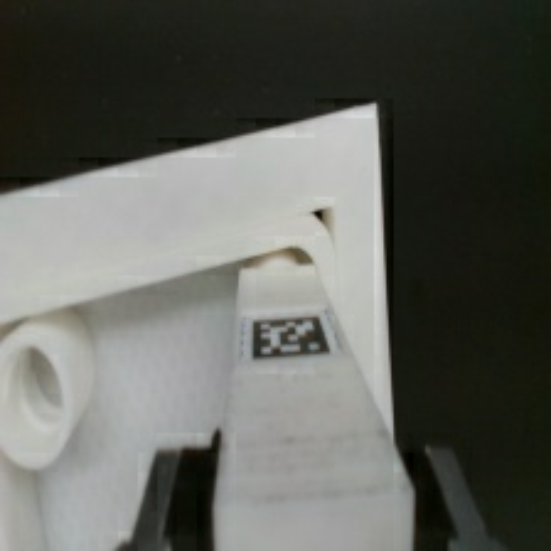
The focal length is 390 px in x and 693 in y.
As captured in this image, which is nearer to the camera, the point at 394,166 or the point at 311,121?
the point at 311,121

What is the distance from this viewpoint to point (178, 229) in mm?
154

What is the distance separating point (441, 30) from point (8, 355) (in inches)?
7.94

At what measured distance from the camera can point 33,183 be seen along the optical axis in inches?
6.82

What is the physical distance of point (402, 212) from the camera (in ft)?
0.616

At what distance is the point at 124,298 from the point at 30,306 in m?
0.038

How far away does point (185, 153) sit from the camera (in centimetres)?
15.1

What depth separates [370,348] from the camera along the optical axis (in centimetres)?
16.5

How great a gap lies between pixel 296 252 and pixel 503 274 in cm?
10.9

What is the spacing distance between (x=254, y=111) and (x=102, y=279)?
0.250ft

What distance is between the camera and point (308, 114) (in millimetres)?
179

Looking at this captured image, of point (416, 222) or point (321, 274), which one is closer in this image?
point (321, 274)

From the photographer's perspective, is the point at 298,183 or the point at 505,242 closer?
the point at 298,183

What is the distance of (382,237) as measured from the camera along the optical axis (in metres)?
0.161

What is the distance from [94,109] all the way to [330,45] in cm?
10.6

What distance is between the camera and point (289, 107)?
178 mm

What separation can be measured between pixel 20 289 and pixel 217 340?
0.265 feet

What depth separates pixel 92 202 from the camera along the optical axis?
0.150 m

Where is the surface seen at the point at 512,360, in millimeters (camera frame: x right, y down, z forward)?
(120, 26, 200)

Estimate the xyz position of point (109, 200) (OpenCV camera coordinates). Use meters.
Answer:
(-0.066, -0.015, 0.150)

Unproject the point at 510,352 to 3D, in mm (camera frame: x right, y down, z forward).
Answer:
(118, 24, 200)
